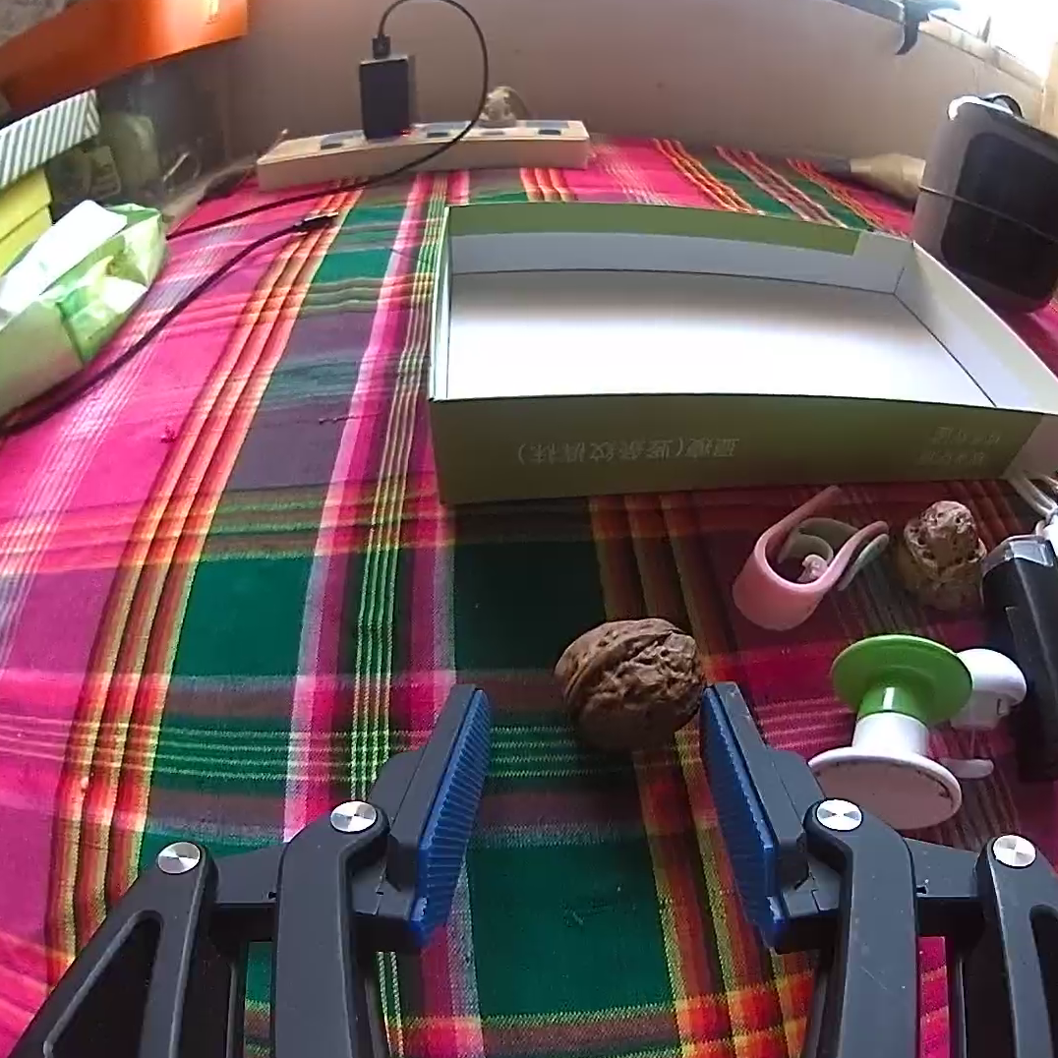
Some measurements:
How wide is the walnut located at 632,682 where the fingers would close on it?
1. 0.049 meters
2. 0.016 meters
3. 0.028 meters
3
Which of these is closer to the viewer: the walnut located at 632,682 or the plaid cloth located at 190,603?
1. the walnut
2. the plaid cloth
1
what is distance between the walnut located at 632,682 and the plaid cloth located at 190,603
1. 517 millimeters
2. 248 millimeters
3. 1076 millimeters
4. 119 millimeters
4
